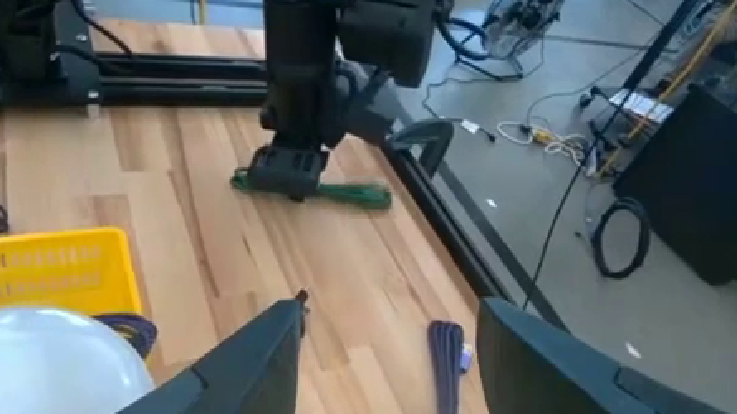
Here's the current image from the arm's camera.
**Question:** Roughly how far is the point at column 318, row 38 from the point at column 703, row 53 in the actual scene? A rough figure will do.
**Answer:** 275 centimetres

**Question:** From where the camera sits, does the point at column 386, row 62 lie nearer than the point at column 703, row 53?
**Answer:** yes

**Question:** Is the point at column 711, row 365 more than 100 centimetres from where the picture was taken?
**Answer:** yes

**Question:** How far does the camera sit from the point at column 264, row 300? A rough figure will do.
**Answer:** 44 centimetres

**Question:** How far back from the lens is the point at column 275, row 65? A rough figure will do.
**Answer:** 43 centimetres

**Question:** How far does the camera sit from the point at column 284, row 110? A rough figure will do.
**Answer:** 46 centimetres

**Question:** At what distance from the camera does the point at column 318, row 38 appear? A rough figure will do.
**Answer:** 42 centimetres

